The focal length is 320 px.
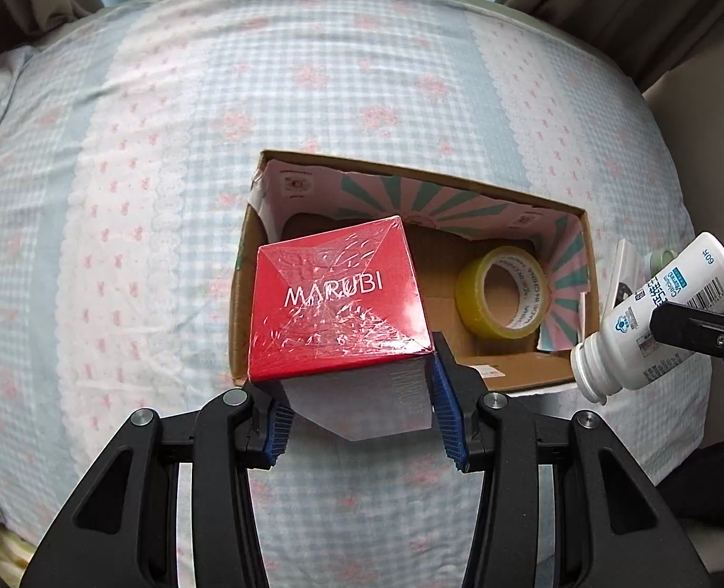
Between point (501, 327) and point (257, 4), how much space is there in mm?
586

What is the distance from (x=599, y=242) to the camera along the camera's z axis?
38.8cm

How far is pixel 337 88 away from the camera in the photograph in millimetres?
348

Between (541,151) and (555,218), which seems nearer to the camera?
(555,218)

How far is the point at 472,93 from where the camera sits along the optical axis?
38.3cm

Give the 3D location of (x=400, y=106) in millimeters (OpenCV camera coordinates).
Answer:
(48, -235, 358)

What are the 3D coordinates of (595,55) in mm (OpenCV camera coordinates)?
(604, -586, 489)

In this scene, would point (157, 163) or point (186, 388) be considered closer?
point (186, 388)

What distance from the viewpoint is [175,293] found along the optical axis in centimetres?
28.7

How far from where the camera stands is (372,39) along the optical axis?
0.369 metres

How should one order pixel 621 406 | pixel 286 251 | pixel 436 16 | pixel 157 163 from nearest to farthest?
pixel 286 251 → pixel 157 163 → pixel 621 406 → pixel 436 16

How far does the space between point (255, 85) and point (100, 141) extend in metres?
0.227

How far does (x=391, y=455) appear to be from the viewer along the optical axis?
0.982 feet

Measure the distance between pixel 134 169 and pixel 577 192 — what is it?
60.3 cm

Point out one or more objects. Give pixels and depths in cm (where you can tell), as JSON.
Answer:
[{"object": "red MARUBI box", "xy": [337, 302], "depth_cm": 7.6}, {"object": "bottle", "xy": [632, 339]}, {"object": "open cardboard box", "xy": [241, 302], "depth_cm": 21.1}]

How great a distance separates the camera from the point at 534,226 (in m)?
0.308

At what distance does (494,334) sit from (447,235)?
0.388ft

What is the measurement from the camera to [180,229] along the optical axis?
0.296 metres
